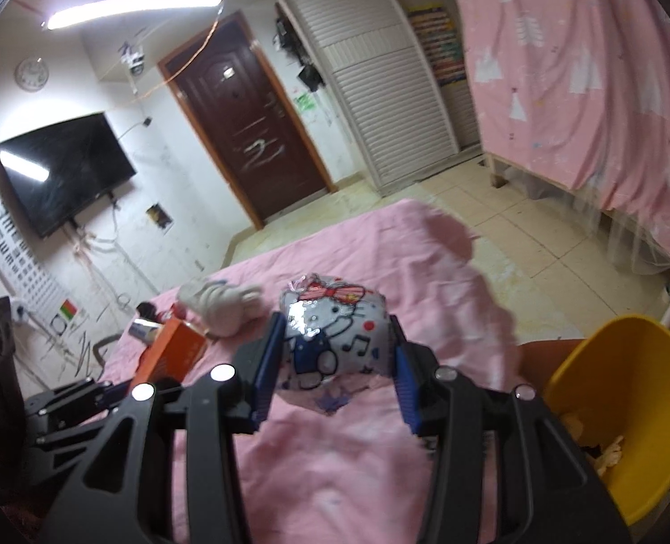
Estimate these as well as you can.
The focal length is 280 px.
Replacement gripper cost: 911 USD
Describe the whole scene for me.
A black gripper is holding a shiny cartoon-print packet over a pink-covered surface in a tiled room. An orange box and a greyish soft item sit to the left, and a yellow bin is at the right. Behind are a dark door, a wall-mounted TV and a white slatted panel.
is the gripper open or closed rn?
It's partly open, with its jaws closed around a packet.
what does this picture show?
A robot-style gripper holding a cartoon-print packet above a pink cloth in a room with a TV and a dark door.
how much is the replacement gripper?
911 USD
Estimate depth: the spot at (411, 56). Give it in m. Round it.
around 1.5m
